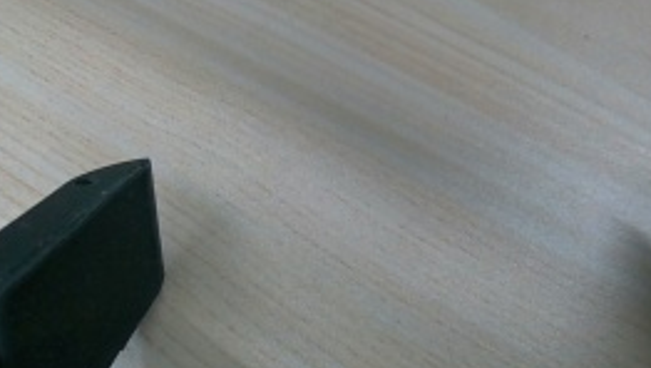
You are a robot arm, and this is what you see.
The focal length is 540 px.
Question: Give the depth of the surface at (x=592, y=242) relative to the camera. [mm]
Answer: approximately 98 millimeters

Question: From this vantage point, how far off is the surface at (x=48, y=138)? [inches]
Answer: approximately 4.6 inches

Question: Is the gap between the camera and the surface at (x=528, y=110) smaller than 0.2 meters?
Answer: yes

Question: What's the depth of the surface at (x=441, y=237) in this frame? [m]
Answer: approximately 0.101 meters

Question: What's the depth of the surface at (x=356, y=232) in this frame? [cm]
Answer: approximately 10.3 centimeters

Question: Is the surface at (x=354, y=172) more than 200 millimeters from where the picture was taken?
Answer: no

